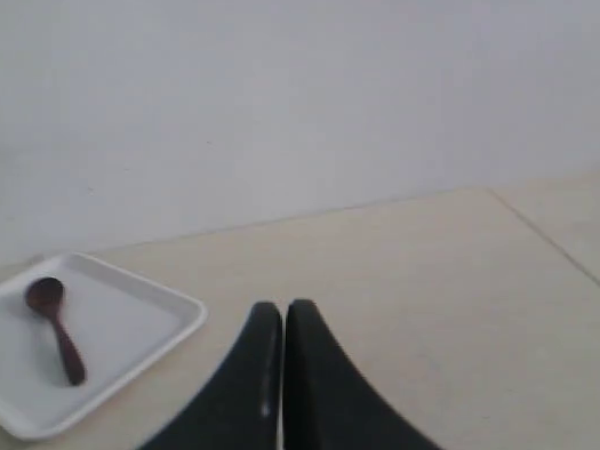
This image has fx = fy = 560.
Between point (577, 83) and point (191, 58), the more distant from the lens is point (577, 83).
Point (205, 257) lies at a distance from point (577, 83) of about 524 mm.
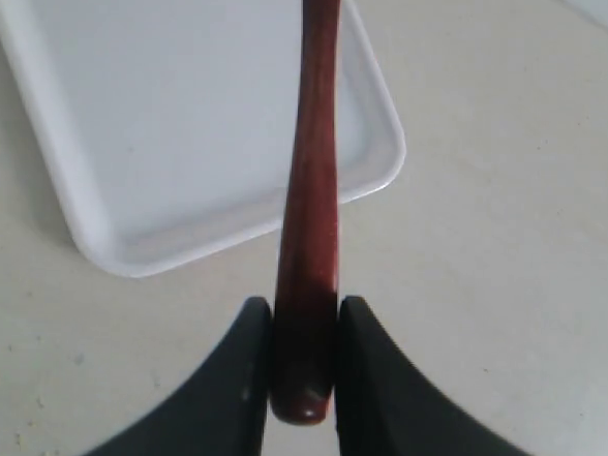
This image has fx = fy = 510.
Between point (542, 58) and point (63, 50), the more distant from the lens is point (542, 58).
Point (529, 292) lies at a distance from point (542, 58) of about 170 mm.
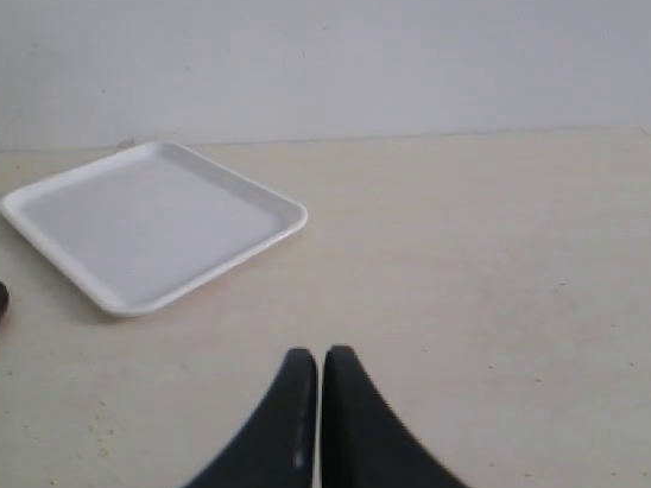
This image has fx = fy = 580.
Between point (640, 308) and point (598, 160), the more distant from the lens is point (598, 160).
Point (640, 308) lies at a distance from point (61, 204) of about 517 mm.
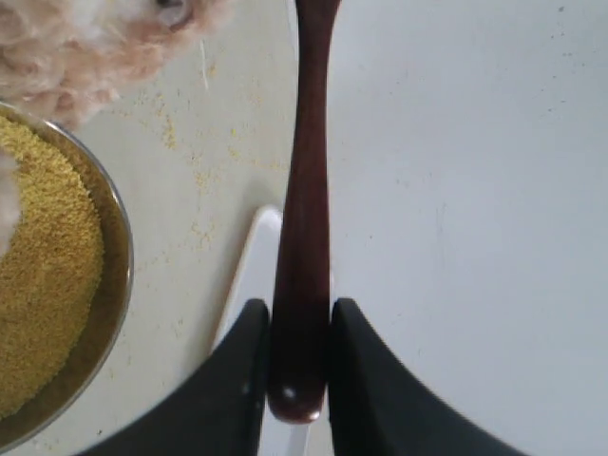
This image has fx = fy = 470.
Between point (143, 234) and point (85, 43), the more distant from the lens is point (143, 234).
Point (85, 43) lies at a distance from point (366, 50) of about 381 mm.
